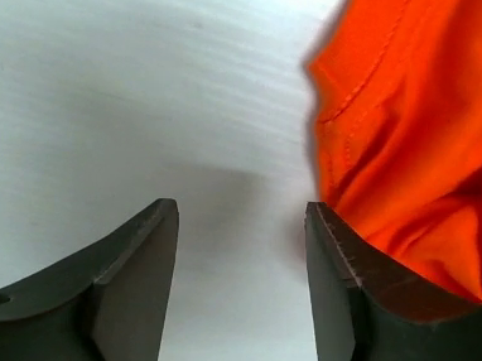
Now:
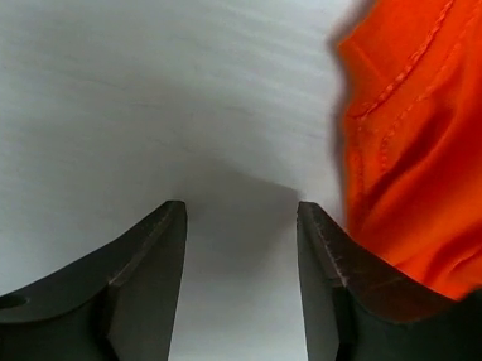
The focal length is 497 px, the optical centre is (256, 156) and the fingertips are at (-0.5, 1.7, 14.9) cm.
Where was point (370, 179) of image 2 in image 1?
[338, 174]
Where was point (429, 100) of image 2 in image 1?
[380, 107]
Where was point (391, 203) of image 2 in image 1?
[355, 193]
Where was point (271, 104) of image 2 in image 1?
[257, 115]
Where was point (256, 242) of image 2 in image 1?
[244, 235]
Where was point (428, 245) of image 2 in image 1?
[386, 227]
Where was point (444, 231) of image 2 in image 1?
[399, 215]
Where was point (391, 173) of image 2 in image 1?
[354, 168]
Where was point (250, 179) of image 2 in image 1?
[237, 178]
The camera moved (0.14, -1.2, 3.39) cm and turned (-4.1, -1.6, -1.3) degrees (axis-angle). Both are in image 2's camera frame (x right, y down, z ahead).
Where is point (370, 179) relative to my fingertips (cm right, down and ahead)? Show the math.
In image 1: (338, 174)
Lens distortion: small
With the camera's turn undone = (338, 174) rotated by (4.1, 1.6, 1.3) degrees = (352, 140)
Disparity in y = 140 - 179 = -39 px
Pixels from centre = 140 - 156 = -16 px
Depth = (focal length * move down - pixels from centre * move ahead) / disparity = (497 * (-1.2) - (-16) * 3.39) / (-39) = (-596.4 - (-54.24)) / (-39) = -542.16 / (-39) = 13.9 cm
Right of the camera = (x - centre x) * depth / focal length = (370 - 256) * 13.9 / 497 = 3.2 cm
Down from the camera = (y - centre y) * depth / focal length = (179 - 156) * 13.9 / 497 = 0.6 cm
Offset = (right, down, depth) - fingertips = (3.2, 0.6, 13.9) - (-0.5, 1.7, 14.9) = (3.7, -1.1, -1.0) cm
Between the fingers? maybe
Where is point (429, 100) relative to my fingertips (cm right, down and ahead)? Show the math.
In image 1: (380, 107)
Lens distortion: small
With the camera's turn undone = (380, 107) rotated by (4.1, 1.6, 1.3) degrees = (398, 73)
Disparity in x = 398 - 429 = -31 px
Pixels from centre = 398 - 256 = 142 px
Depth = (focal length * move right - pixels from centre * move ahead) / disparity = (497 * 0.14 - 142 * 3.39) / (-31) = (69.58 - 481.38) / (-31) = -411.8 / (-31) = 13.3 cm
Right of the camera = (x - centre x) * depth / focal length = (429 - 256) * 13.3 / 497 = 4.6 cm
Down from the camera = (y - centre y) * depth / focal length = (100 - 156) * 13.3 / 497 = -1.5 cm
Offset = (right, down, depth) - fingertips = (4.6, -1.5, 13.3) - (-0.5, 1.7, 14.9) = (5.1, -3.2, -1.6) cm
Between the fingers? no
